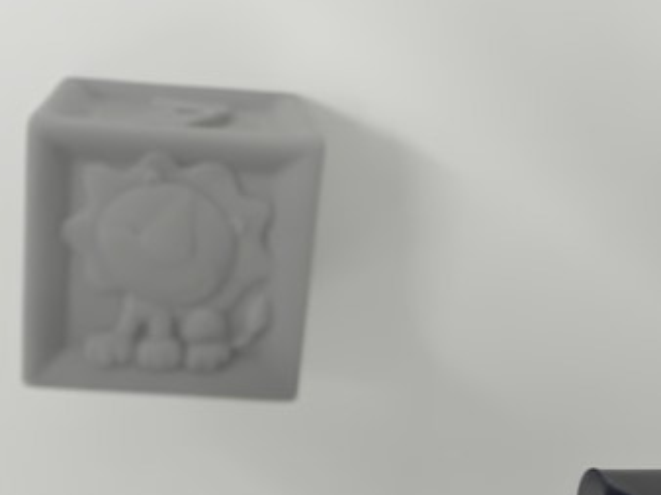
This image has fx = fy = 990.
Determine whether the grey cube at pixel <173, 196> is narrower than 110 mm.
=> yes
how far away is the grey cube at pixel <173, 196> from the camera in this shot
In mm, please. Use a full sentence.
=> The grey cube at pixel <173, 196> lies at roughly 184 mm from the camera.
